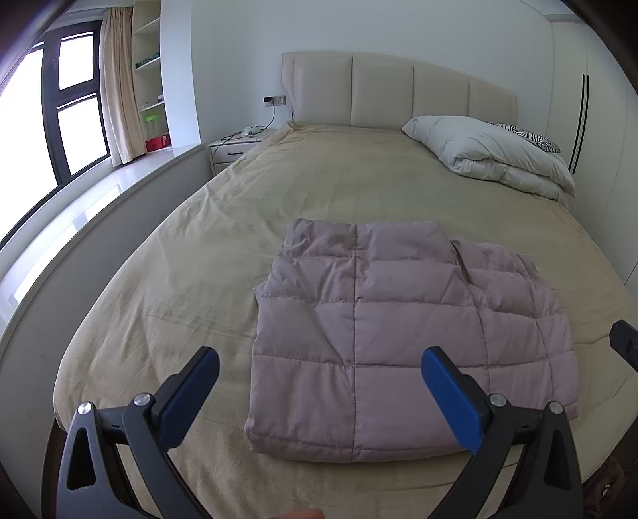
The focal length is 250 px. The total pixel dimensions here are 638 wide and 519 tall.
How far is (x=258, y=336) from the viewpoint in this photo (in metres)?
0.249

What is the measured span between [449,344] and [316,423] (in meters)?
0.166

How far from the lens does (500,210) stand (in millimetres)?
656

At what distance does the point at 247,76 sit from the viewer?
1440 millimetres

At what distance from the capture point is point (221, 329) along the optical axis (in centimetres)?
32.7

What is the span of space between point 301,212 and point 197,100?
165.9cm

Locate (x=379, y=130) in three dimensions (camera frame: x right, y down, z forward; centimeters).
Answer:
(39.7, -97.4, 139.9)

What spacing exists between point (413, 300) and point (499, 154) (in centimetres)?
98.0

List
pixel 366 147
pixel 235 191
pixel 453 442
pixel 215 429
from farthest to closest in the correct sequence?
1. pixel 366 147
2. pixel 235 191
3. pixel 215 429
4. pixel 453 442

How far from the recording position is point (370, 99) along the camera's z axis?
52.89 inches

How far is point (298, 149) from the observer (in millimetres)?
1032

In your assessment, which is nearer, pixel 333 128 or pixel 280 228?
pixel 280 228

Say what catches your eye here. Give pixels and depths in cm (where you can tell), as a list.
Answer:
- window (76,108)
- nightstand (235,148): 152.5 cm

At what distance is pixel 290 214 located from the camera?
57.8 cm

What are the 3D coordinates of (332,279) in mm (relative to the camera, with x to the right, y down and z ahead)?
(16, 5, 317)

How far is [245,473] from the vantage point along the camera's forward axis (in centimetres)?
18.3

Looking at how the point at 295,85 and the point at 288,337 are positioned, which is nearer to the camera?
the point at 288,337

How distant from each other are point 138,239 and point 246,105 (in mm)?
1388
